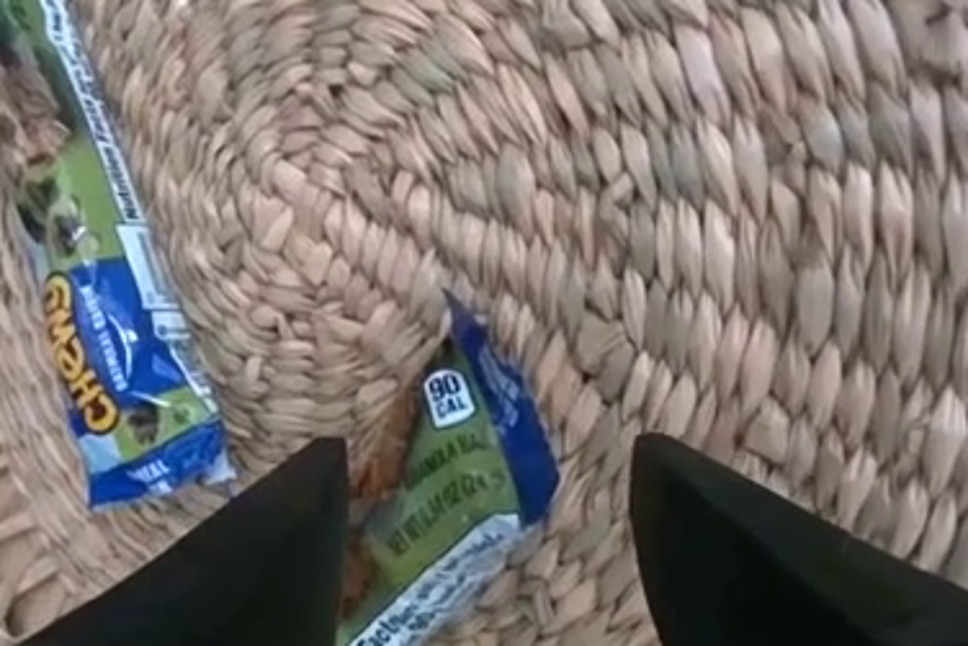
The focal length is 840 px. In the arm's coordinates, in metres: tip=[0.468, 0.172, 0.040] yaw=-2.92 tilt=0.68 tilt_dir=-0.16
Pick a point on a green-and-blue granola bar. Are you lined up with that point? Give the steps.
Green-and-blue granola bar: at (446, 505)
Where the gripper would land if lowered vertically: (546, 445)
Gap right in the picture ≈ -0.015 m
Gap up in the picture ≈ -0.011 m
Picture right, in the arm's axes = (cos(yaw), sin(yaw)) = (cos(-2.92), sin(-2.92)) = (-0.976, -0.220)
Picture up, in the arm's axes = (-sin(yaw), cos(yaw)) = (0.220, -0.976)
Move = gap right × picture right + gap up × picture up = -0.015 × (-0.976, -0.220) + (-0.011) × (0.220, -0.976) = (0.012, 0.014) m
New position = tip + move = (0.468, 0.172) + (0.012, 0.014) = (0.480, 0.186) m
Distance to move = √(0.012² + 0.014²) = 0.018 m
Lined up (within 0.02 m)? 0.018 < 0.02, so yes
